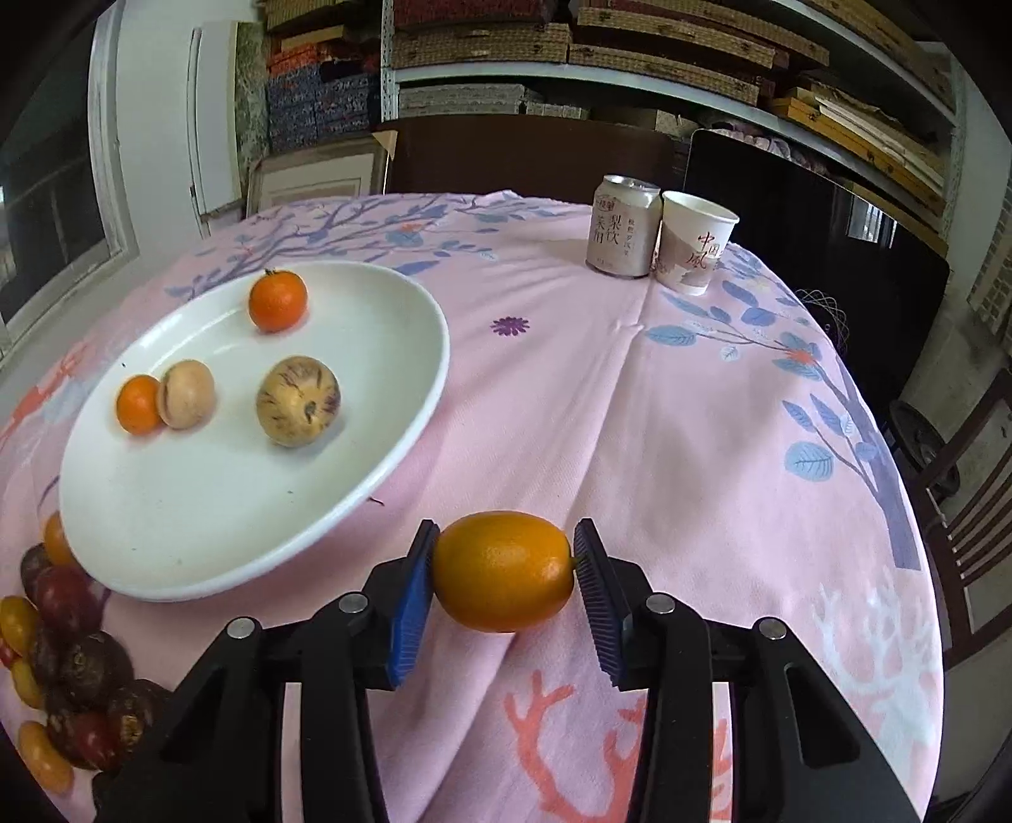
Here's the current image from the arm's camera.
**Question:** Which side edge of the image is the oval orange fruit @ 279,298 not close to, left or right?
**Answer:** Right.

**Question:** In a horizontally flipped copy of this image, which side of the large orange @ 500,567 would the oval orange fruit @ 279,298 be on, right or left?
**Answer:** Right.

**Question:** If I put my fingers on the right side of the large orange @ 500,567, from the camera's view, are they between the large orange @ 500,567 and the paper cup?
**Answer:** Yes.

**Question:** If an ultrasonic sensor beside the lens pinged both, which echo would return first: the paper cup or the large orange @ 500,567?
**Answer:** The large orange.

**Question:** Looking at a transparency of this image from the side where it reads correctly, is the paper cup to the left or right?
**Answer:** Right.

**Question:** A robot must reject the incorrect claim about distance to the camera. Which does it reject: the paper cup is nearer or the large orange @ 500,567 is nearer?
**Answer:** The paper cup is nearer.

